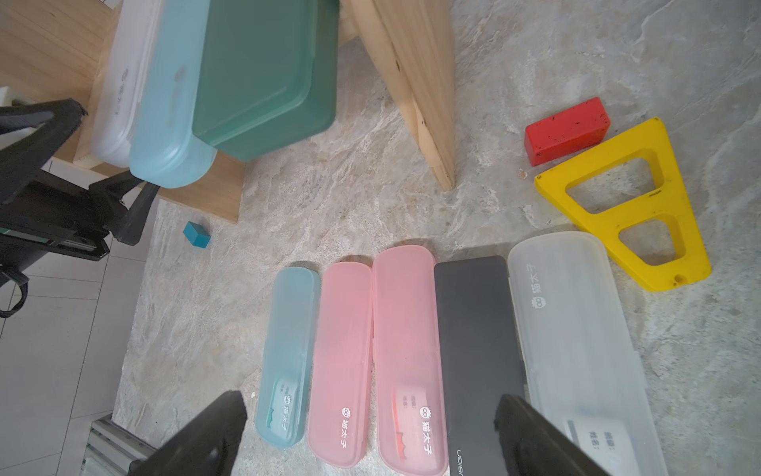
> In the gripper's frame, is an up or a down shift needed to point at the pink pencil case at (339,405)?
down
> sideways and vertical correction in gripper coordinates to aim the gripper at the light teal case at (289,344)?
left 4.4 in; down 7.2 in
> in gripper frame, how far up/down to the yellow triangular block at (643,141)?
up 2.6 in
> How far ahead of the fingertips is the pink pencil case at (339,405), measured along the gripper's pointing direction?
around 5.7 in
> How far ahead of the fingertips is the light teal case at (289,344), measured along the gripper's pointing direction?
around 8.4 in
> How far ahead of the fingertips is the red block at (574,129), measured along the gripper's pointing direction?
around 7.9 in
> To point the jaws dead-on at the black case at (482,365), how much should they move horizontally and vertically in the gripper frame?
right 4.1 in; down 4.4 in
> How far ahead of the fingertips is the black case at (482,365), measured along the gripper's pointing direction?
around 4.6 in
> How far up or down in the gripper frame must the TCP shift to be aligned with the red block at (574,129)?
up 2.9 in
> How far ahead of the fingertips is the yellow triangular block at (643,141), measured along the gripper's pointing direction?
around 7.2 in
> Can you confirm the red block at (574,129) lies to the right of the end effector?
yep
